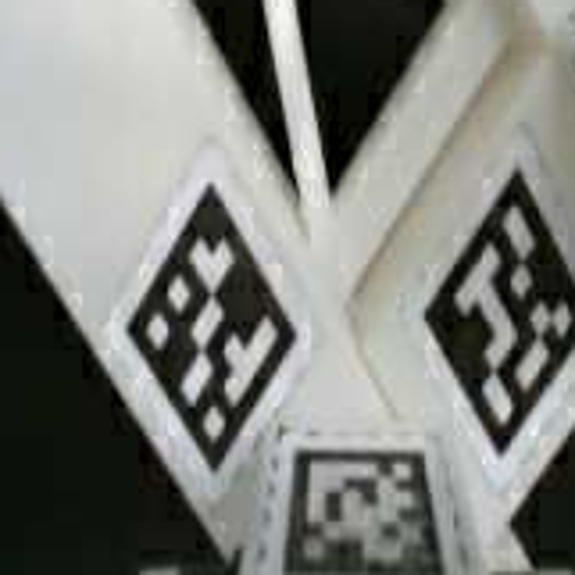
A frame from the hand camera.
Q: Along the viewing direction, how far away is the diamond-set tag at (x=216, y=316)?
Options: 16.0cm | 9.4cm
A: 9.4cm
Q: Give the depth of the spot at (x=258, y=201) relative to the camera.
Options: 9.1cm | 17.9cm
A: 9.1cm
Q: So how far away from us is the spot at (x=501, y=101) in this picture?
Options: 9.1cm | 13.6cm
A: 9.1cm
Q: How far into the scene is the spot at (x=44, y=5), counting from the camera?
Options: 13.1cm | 8.8cm | 19.5cm
A: 8.8cm
Q: How far back from the lens is the spot at (x=537, y=351)?
Options: 5.2cm | 16.8cm | 9.3cm | 30.1cm
A: 9.3cm
Q: If I'm looking through this camera, how far away is the spot at (x=387, y=248)?
Options: 14.7cm | 6.6cm | 9.9cm | 22.0cm
A: 9.9cm
Q: What's the as-the-crow-flies distance from the diamond-set tag at (x=216, y=316) to the spot at (x=258, y=201)?
A: 1.3cm
Q: Checking: how far is the spot at (x=498, y=216) from the spot at (x=448, y=455)?
Options: 2.6cm | 1.3cm | 0.7cm
A: 2.6cm
